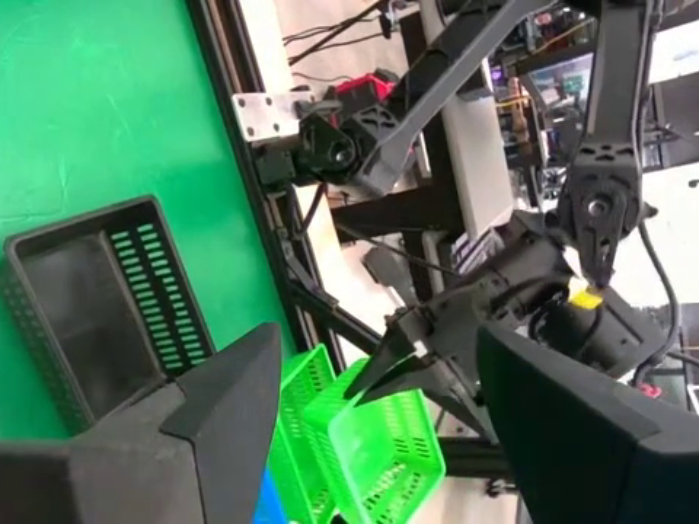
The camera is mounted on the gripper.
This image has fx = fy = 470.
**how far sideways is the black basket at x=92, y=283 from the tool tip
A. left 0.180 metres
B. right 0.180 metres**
A

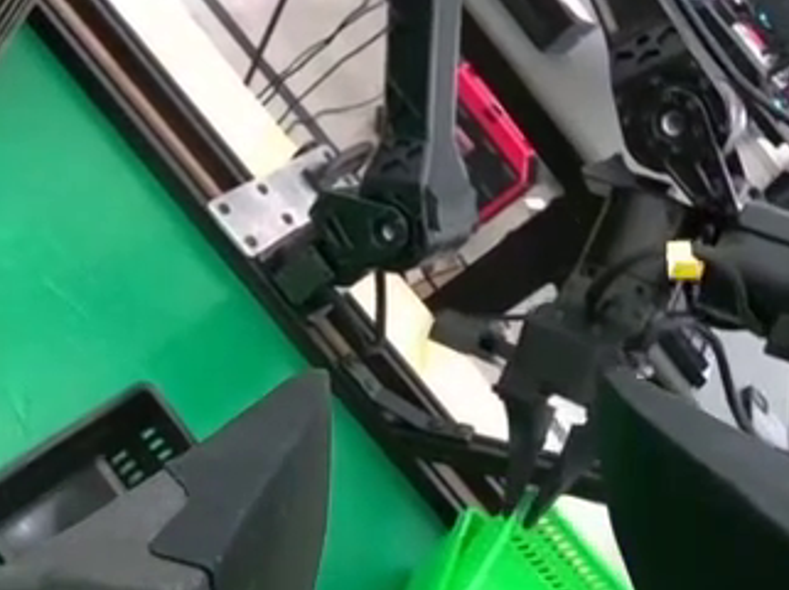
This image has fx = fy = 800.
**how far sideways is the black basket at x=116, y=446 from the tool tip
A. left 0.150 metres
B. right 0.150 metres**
A

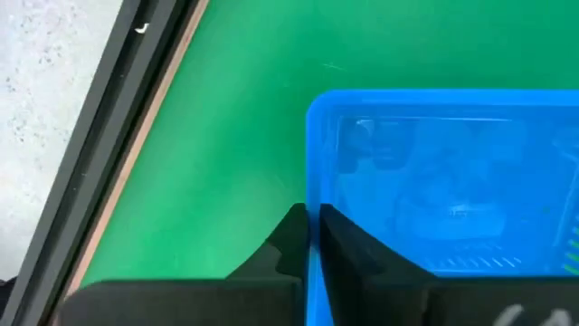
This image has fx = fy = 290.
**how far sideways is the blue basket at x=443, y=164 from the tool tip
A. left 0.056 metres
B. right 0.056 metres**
B

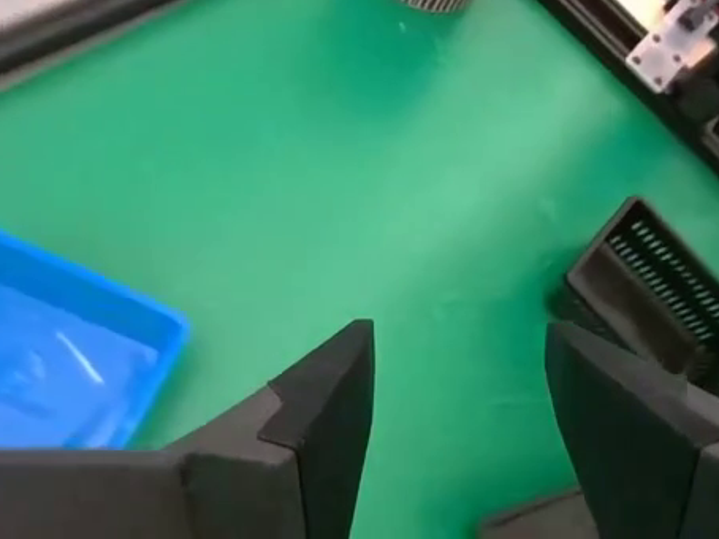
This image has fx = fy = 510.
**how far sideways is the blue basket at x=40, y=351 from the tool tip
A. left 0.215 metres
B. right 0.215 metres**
A

